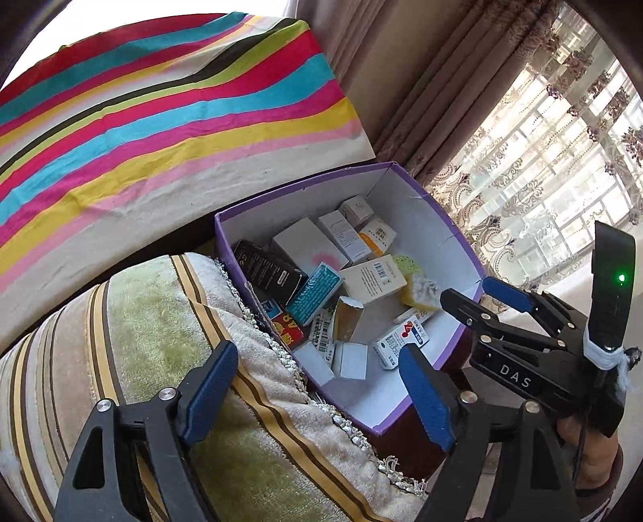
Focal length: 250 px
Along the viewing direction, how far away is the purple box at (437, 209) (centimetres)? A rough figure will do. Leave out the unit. 35
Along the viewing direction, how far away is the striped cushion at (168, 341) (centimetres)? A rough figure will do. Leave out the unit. 10
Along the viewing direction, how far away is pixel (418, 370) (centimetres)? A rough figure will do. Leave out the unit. 9
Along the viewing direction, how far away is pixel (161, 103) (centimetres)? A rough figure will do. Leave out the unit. 26
